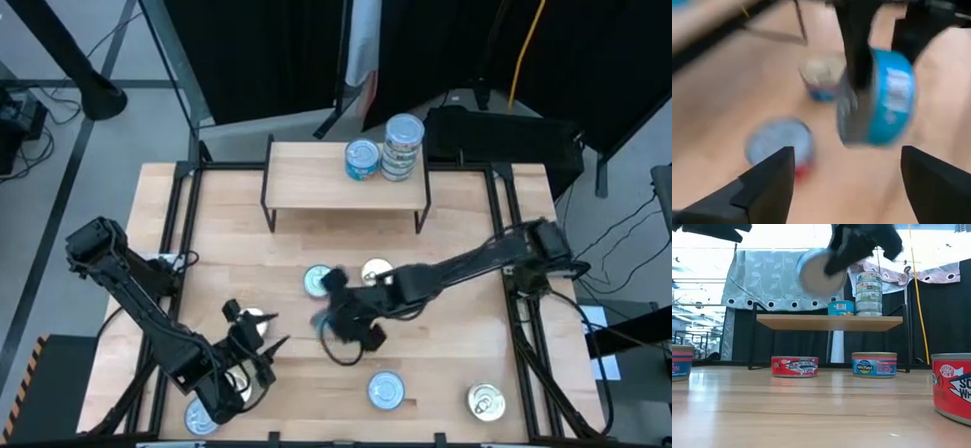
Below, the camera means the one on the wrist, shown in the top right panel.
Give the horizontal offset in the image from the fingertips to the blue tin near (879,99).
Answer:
3.0 centimetres right
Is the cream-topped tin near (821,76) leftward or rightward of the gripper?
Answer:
Left
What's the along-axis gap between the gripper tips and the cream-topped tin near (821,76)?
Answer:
About 27.7 centimetres
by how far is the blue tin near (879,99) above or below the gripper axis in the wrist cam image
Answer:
0.8 centimetres up
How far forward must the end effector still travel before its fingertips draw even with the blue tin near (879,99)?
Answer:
About 6.6 centimetres
